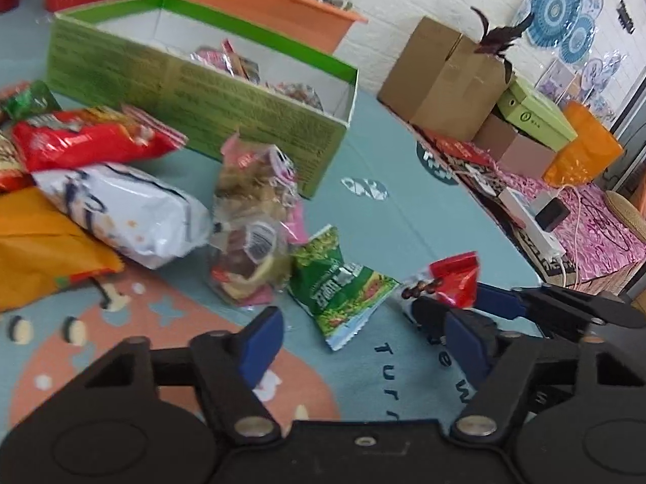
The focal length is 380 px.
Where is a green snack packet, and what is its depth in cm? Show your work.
Location: (339, 286)
Edge pixels: (293, 253), (368, 319)
Size in pixels = sqrt((368 - 293)^2 + (319 - 253)^2) = 100 px
Physical size ≈ 5.4 cm
Distance = focal length * physical size / size in pixels = 380 * 5.4 / 100 = 20.5 cm
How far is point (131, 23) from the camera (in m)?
0.318
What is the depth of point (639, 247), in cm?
137.4
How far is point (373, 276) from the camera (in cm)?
21.1
